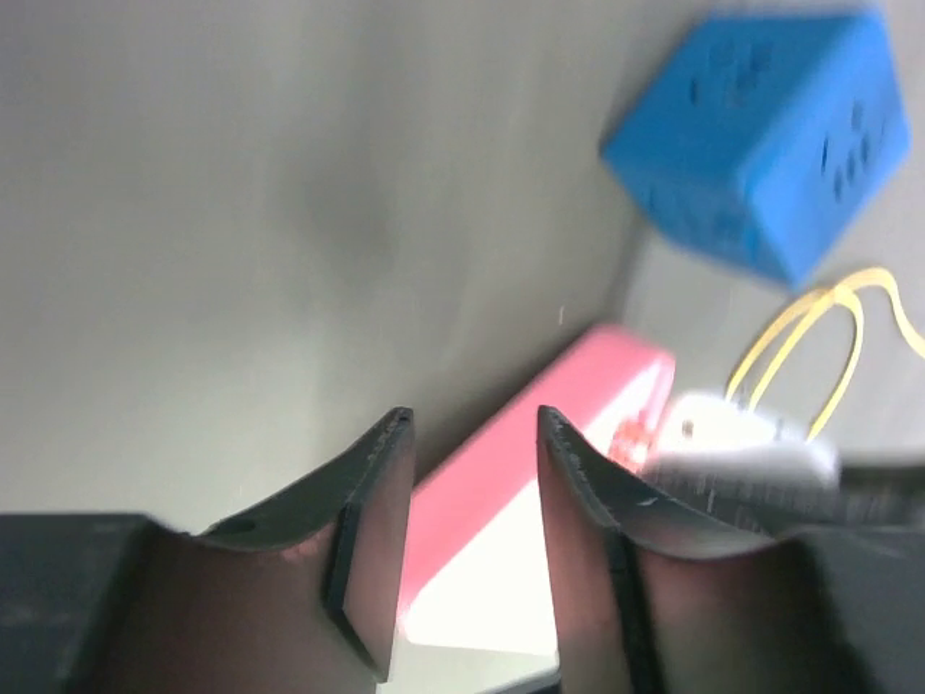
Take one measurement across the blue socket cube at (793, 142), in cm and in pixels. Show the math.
Actual size ≈ 7.6 cm
Endpoints: (678, 51), (865, 199)
Apparent size = √((865 − 678)² + (199 − 51)²) = 238 px
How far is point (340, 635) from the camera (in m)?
0.073
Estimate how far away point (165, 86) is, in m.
0.128
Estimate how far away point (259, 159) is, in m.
0.144
